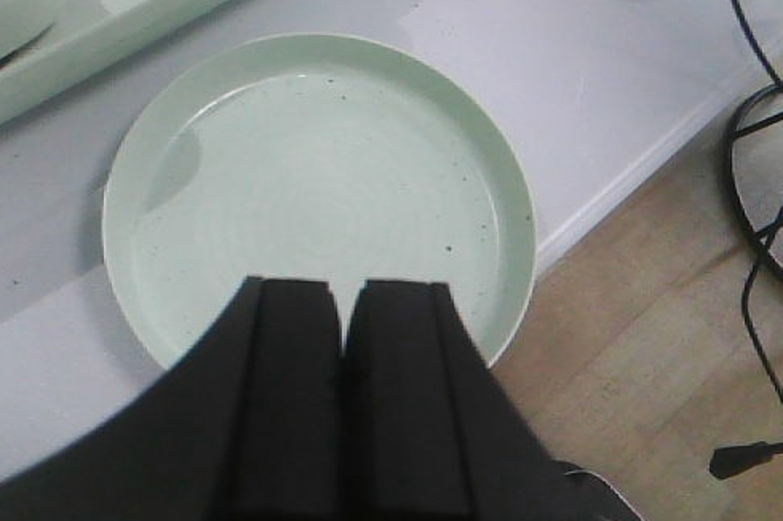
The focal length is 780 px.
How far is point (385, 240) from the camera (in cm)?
35.1
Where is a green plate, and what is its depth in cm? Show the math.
Pixel: (312, 154)
Opposite edges: (105, 202), (527, 196)
Apparent size = √((527 - 105)² + (202 - 196)²) = 422 px
Actual size ≈ 18.4 cm
Distance = focal length × actual size / apparent size = 780 × 18.4 / 422 = 34.0 cm
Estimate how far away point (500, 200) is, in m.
0.36
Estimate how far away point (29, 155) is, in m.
0.35
